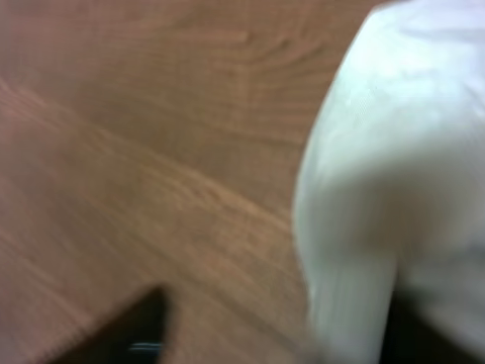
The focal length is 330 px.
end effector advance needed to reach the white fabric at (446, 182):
4 in
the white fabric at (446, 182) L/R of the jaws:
right
